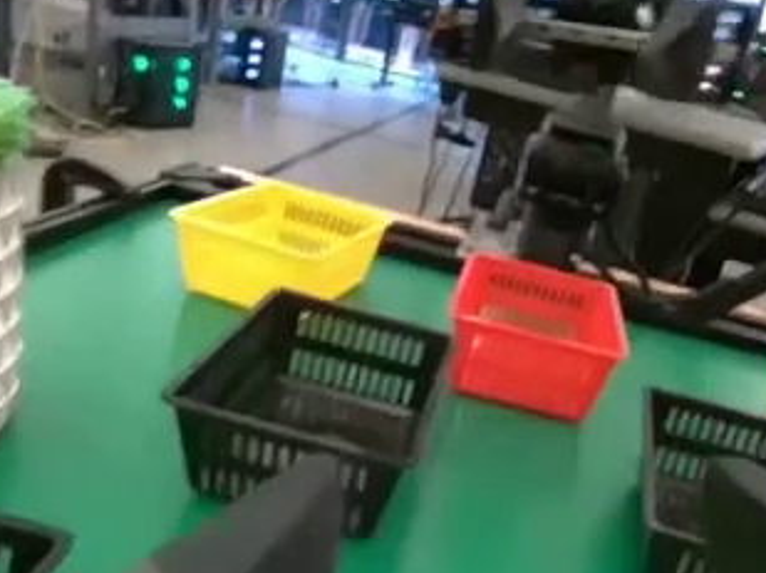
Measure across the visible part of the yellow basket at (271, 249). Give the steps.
Physical size ~ 14.8 cm
Edge pixels: (180, 251), (380, 233)
Apparent size = sqrt((380 - 180)**2 + (251 - 233)**2) = 201 px
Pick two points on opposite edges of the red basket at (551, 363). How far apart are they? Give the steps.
Physical size ~ 10.3 cm
Edge pixels: (455, 317), (618, 360)
Apparent size = sqrt((618 - 455)**2 + (360 - 317)**2) = 169 px
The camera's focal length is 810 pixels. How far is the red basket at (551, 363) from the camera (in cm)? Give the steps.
Distance = focal length * physical size / apparent size = 810 * 10.3 / 169 = 49.4 cm
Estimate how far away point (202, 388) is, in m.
0.371
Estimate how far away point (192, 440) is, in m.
0.350
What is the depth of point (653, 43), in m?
0.450
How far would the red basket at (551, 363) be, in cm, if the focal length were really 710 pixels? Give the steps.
Distance = focal length * physical size / apparent size = 710 * 10.3 / 169 = 43.3 cm
